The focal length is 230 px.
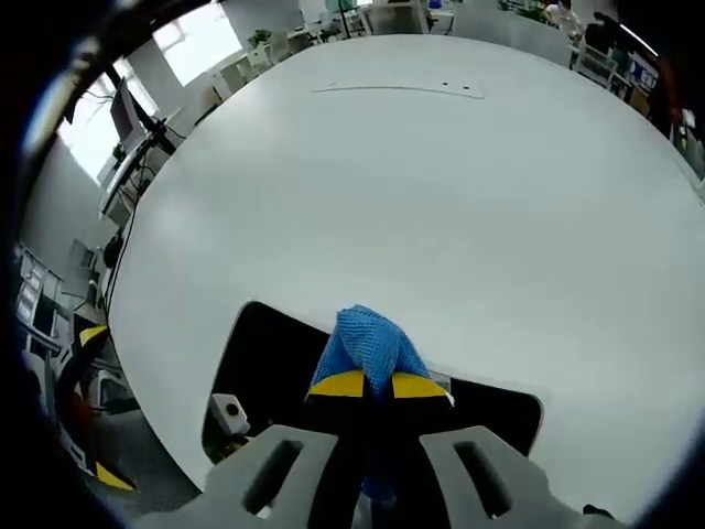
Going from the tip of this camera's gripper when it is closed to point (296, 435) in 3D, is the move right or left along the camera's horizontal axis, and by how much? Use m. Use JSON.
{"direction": "left", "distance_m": 0.031}

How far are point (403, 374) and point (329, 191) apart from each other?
0.165 meters

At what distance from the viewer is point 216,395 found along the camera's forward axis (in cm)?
13.7

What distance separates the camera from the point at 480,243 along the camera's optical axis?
154mm

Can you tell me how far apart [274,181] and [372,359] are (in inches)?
8.45

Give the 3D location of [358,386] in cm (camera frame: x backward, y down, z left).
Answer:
(-8.3, 4.7, 0.2)

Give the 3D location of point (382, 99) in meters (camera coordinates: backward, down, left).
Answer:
(-0.268, -0.240, -0.027)

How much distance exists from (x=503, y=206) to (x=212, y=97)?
4870 millimetres

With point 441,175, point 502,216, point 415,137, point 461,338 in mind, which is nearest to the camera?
point 461,338

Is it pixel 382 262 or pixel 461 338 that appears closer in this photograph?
pixel 461 338

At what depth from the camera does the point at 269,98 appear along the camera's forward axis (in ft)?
1.226

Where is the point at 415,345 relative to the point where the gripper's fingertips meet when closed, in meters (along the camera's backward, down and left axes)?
(-0.006, -0.008, -0.020)

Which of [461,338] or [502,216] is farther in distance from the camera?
[502,216]

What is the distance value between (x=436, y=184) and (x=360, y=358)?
0.156m

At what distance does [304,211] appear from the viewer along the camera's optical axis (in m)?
0.197

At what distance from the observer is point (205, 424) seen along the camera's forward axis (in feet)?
0.417

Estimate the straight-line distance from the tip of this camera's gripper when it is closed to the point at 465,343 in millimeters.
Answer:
52

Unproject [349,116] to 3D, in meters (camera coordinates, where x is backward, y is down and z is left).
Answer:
(-0.258, -0.199, 0.018)

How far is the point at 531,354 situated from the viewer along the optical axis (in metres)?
0.114

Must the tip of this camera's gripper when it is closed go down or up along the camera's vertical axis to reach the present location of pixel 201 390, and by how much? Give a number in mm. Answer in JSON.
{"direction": "down", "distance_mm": 53}

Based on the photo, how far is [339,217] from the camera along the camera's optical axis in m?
0.186

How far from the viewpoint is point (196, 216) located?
240mm

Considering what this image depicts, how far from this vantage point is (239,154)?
0.912 feet

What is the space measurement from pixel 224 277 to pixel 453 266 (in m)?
0.194

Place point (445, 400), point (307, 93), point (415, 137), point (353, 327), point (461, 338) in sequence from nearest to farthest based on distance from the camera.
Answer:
point (445, 400)
point (353, 327)
point (461, 338)
point (415, 137)
point (307, 93)

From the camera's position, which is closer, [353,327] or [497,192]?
[353,327]

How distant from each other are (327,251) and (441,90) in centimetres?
30.6
